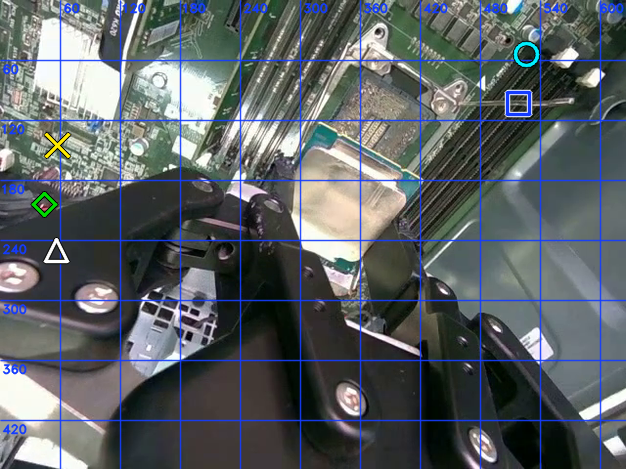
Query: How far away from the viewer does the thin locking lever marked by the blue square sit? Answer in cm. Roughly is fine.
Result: ~22cm.
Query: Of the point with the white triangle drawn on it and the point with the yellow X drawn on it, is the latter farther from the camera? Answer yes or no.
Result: Yes.
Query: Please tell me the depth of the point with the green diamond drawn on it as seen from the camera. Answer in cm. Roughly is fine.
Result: ~26cm.
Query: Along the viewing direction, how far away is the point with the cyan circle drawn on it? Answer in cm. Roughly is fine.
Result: ~21cm.
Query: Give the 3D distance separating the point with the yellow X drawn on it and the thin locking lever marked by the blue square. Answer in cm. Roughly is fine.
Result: ~28cm.
